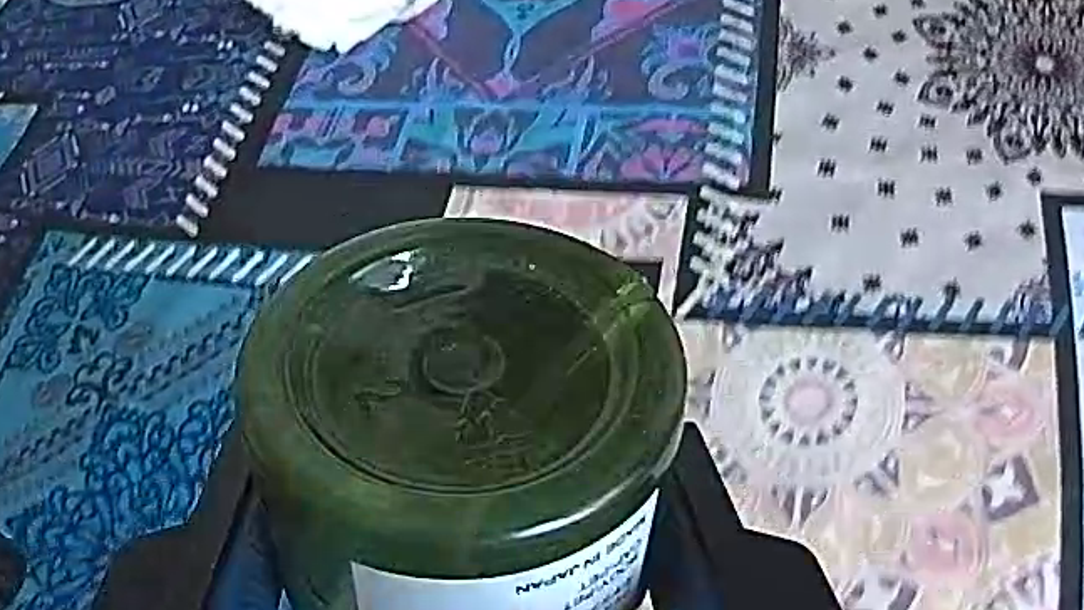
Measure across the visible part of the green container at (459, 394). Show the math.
Actual size ≈ 3.8 cm
Edge pixels: (247, 442), (647, 536)
Size in pixels = √((647 − 247)² + (536 − 442)²) = 411 px
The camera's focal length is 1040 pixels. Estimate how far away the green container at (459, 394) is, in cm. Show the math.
Depth = focal length × actual size / size in pixels = 1040 × 3.8 / 411 = 9.6 cm
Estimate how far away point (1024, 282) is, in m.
0.289
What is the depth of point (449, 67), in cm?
41.3
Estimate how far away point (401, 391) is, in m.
0.094
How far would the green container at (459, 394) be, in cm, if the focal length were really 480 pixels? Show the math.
Depth = focal length × actual size / size in pixels = 480 × 3.8 / 411 = 4.4 cm
